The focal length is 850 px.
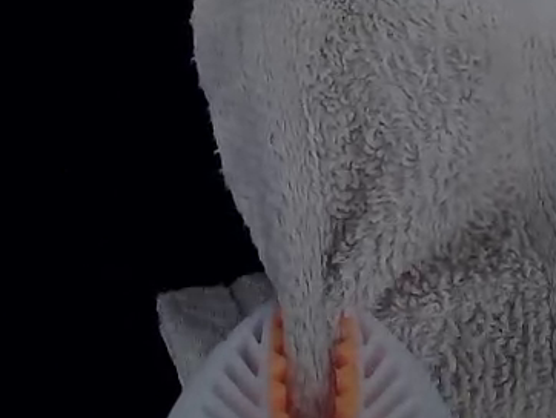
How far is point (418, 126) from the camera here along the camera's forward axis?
0.489 ft

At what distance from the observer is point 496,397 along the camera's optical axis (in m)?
0.14

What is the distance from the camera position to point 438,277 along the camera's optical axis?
0.474ft

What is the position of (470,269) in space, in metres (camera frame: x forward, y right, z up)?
(0.147, 0.034, -0.011)

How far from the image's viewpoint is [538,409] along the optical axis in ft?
0.47

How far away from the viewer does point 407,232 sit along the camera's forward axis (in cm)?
14.4

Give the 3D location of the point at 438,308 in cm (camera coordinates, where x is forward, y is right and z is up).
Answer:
(14.4, 2.8, -1.7)

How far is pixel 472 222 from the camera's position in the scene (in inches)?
5.83

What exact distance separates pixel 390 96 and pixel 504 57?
0.99 inches

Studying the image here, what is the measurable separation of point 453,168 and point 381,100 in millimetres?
18

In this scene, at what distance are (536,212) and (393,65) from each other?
0.04m

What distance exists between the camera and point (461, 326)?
144 mm

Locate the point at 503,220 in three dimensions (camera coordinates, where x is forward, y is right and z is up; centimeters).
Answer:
(14.9, 4.1, -0.2)

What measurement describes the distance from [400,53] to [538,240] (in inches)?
1.68

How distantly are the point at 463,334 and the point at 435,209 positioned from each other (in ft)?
0.07

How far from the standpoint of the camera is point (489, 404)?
143 millimetres

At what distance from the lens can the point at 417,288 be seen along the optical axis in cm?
14.3
